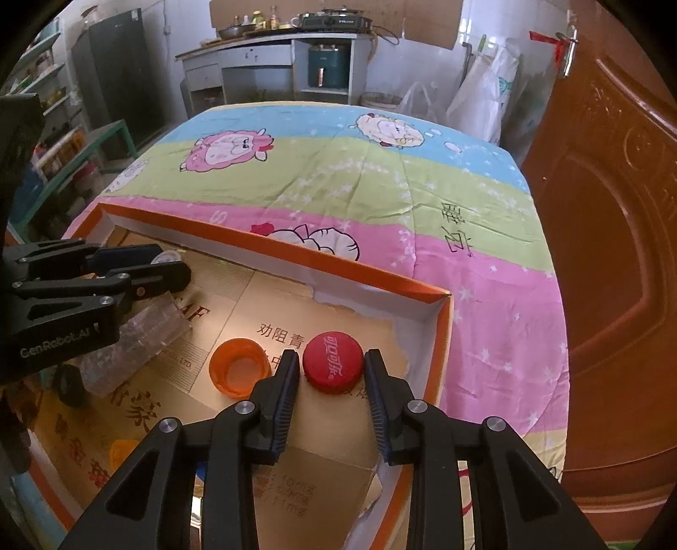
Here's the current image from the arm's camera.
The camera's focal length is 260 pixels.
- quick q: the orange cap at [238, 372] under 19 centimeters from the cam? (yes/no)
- Yes.
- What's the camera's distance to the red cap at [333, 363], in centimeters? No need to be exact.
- 12 centimeters.
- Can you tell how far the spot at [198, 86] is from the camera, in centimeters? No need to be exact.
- 119 centimeters.
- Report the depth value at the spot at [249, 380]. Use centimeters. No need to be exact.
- 12 centimeters.
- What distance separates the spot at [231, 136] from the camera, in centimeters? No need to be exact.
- 28 centimeters.
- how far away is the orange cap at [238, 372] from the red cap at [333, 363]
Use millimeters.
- 49 millimeters.
